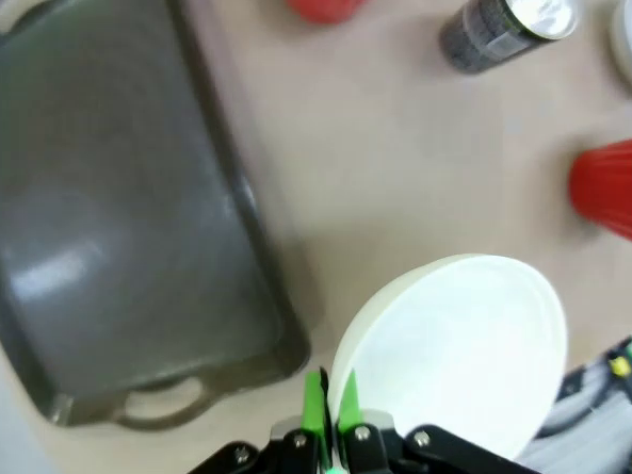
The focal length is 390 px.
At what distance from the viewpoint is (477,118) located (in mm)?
275

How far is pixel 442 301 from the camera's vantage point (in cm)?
13.7

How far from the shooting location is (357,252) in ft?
0.96

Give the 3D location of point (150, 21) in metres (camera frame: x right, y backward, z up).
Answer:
(-0.127, -0.247, 0.167)

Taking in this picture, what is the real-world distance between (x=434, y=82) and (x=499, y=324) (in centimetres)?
20.1

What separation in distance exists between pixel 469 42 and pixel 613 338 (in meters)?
0.34

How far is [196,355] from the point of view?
0.30 m

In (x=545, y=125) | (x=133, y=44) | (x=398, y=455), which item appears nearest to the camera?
(x=398, y=455)

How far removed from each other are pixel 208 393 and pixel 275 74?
254 mm

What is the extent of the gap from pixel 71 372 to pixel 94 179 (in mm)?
186

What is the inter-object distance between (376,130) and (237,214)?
120 millimetres

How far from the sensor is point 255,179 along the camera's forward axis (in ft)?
0.91

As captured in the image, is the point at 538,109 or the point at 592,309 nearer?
the point at 538,109

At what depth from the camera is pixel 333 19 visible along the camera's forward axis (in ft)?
0.80

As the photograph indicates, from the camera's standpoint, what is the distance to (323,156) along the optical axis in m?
0.28

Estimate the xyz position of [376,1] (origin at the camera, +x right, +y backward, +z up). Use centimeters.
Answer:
(4.6, -25.4, 17.9)

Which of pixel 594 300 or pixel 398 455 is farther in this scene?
pixel 594 300

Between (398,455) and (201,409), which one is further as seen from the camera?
(201,409)

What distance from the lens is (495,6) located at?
6.51 inches

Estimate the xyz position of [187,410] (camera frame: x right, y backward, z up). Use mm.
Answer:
(-106, -282, -142)

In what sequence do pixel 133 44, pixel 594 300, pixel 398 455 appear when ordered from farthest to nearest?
pixel 594 300 > pixel 133 44 > pixel 398 455

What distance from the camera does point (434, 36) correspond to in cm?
26.1
